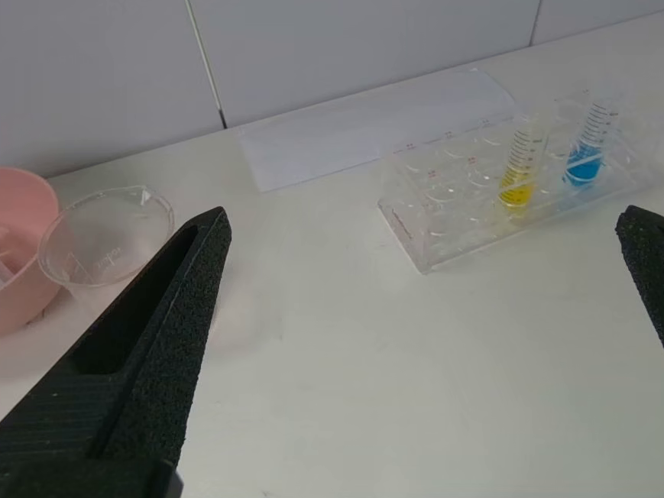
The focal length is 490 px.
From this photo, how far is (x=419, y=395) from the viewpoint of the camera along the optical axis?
34.7cm

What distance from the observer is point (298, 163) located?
499 millimetres

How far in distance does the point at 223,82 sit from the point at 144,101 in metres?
0.078

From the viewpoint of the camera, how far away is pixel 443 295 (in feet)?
1.294

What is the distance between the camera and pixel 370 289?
0.405 metres

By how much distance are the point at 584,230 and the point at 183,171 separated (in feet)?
1.278

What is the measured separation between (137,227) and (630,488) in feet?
1.226

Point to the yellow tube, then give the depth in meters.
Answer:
(518, 175), 0.374 meters

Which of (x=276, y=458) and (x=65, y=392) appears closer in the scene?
(x=65, y=392)

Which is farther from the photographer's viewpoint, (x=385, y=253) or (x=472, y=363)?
(x=385, y=253)

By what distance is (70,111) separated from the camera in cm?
47.9

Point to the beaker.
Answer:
[106, 234]

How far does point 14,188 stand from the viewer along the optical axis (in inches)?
16.57

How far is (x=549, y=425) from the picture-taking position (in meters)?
0.325

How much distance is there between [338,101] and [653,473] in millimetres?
451

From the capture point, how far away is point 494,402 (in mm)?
338

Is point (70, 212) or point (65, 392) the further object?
point (70, 212)

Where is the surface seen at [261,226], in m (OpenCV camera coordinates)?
(-0.062, -0.021, 0.455)

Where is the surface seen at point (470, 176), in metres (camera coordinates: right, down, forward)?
(0.134, -0.071, 0.464)

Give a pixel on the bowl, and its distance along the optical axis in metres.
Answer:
(10,196), 0.427 metres
